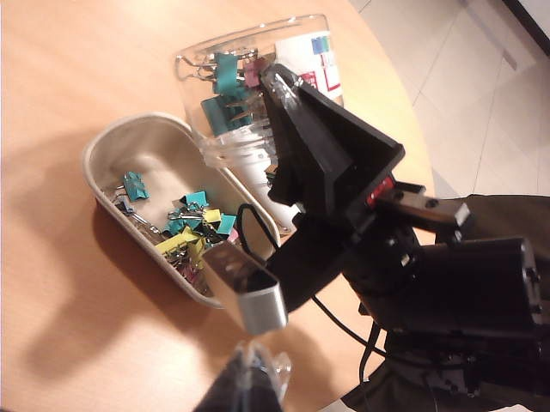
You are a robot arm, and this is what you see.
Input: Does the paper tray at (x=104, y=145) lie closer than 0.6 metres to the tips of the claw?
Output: yes
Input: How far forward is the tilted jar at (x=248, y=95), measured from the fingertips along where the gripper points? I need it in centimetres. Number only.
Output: 14.7
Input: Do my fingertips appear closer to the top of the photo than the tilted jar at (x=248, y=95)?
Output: no
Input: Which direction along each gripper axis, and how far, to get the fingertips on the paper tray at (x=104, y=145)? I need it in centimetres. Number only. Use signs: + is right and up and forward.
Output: (-14.1, -3.4, 24.4)
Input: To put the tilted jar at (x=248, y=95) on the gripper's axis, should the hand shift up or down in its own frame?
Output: up
